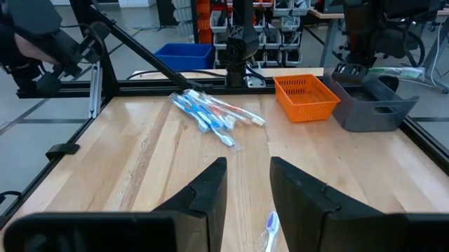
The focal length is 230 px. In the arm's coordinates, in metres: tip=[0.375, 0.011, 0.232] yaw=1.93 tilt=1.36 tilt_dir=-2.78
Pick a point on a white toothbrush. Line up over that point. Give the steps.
White toothbrush: pixel (270, 223)
Where the gripper would land: below the image
Offset right in the image ≈ 0.047 m
Offset up in the image ≈ 0.118 m
Image right, in the arm's axes = (cos(yaw), sin(yaw)) = (cos(1.93), sin(1.93)) = (-0.352, 0.936)
Image up, in the arm's axes = (-sin(yaw), cos(yaw)) = (-0.936, -0.352)
Move = offset right * image right + offset up * image up = 0.047 * (-0.352, 0.936) + 0.118 * (-0.936, -0.352) = (-0.127, 0.002) m
New position = tip + move = (0.375, 0.011) + (-0.127, 0.002) = (0.248, 0.013) m
Length of the move = sqrt((-0.127)^2 + 0.002^2) = 0.127 m
Lined up already (within 0.02 m)? 0.127 >= 0.02, so no
